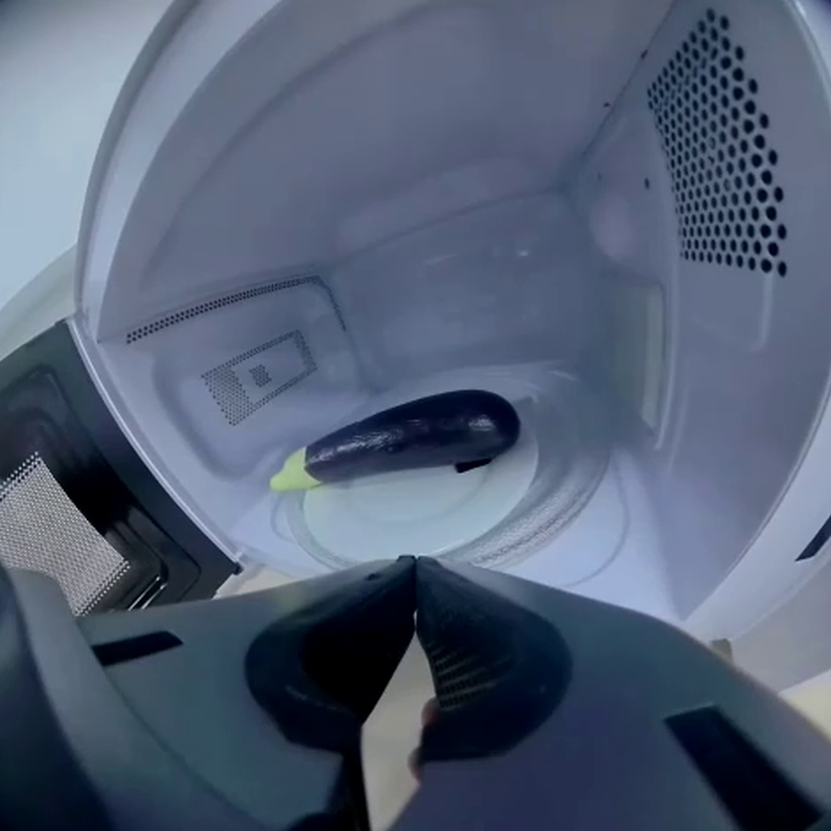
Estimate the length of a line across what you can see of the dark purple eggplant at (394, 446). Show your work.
Real size ≈ 3.8 cm
Endpoints: (390, 409), (397, 472)
Size in pixels = √((397 - 390)² + (472 - 409)²) = 63 px
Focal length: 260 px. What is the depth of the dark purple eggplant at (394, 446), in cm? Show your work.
Depth = focal length · real size / size in pixels = 260 · 3.8 / 63 = 15.7 cm
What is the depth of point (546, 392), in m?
0.224
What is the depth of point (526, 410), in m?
0.212
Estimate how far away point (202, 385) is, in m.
0.184
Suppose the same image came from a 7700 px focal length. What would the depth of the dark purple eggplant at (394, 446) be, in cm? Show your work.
Depth = focal length · real size / size in pixels = 7700 · 3.8 / 63 = 464.4 cm
